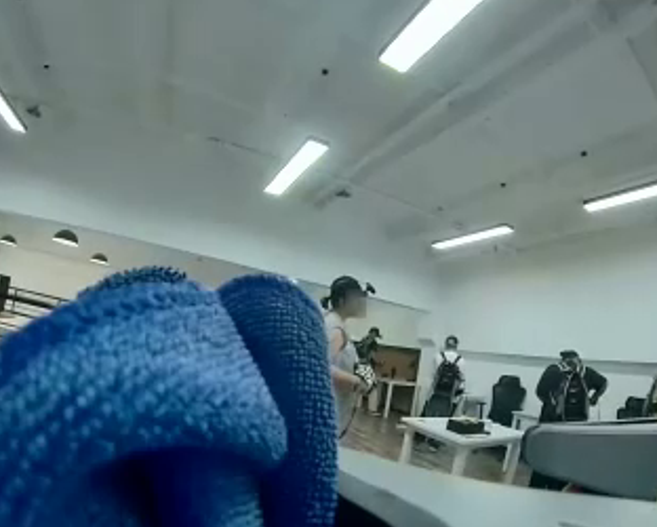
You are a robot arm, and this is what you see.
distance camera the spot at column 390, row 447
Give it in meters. Looks like 4.01m.
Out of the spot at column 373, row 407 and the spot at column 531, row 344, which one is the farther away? the spot at column 373, row 407
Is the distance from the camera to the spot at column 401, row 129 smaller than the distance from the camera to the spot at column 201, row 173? yes
